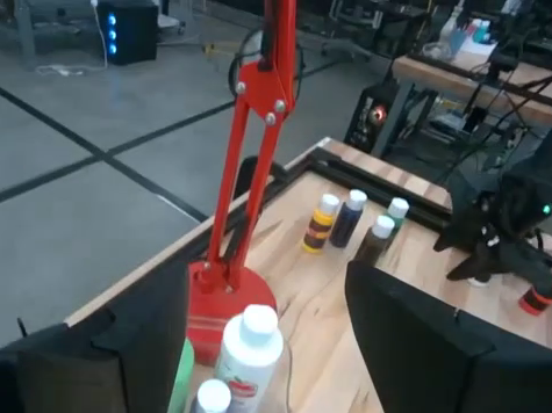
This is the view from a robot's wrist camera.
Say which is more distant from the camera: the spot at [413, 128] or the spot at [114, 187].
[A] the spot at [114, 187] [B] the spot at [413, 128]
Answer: B
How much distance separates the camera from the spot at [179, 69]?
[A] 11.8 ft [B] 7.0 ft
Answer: A
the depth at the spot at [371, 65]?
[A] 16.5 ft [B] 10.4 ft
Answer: A
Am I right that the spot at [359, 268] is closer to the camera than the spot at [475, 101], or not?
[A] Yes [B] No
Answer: A
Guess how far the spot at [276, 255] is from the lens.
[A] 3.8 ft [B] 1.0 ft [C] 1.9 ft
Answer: C
